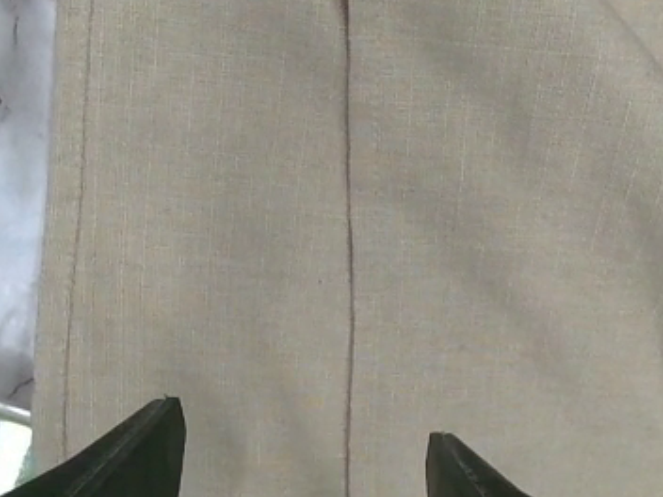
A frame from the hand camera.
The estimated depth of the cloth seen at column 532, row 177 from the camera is 9.2 inches.
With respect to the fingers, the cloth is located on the right.
